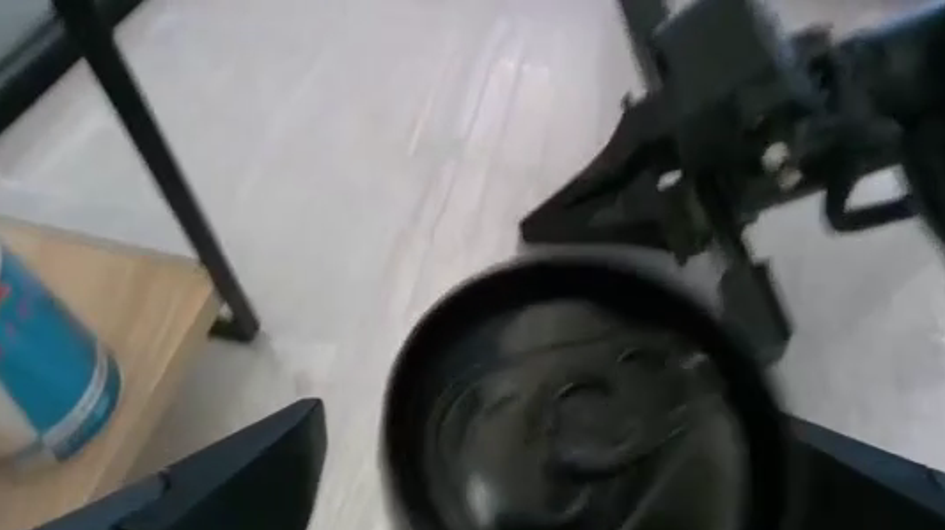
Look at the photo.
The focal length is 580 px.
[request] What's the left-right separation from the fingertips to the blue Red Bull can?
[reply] Around 0.133 m to the left.
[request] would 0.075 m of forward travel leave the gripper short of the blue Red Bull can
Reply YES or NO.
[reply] NO.
